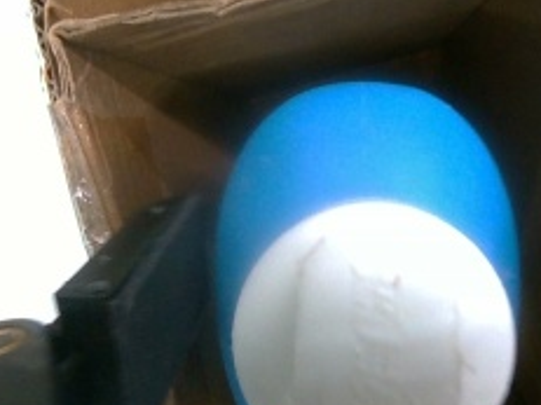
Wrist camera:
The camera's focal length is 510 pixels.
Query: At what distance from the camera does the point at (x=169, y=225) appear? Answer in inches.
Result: Measured from the camera, the point at (x=169, y=225) is 3.5 inches away.
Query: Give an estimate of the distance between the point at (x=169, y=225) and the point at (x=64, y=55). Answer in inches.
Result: In the real scene, the point at (x=169, y=225) and the point at (x=64, y=55) are separated by 1.9 inches, point to point.
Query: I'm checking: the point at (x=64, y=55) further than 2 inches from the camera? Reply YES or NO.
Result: YES.
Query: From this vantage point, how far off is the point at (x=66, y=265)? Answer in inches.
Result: In camera coordinates, the point at (x=66, y=265) has a depth of 10.9 inches.
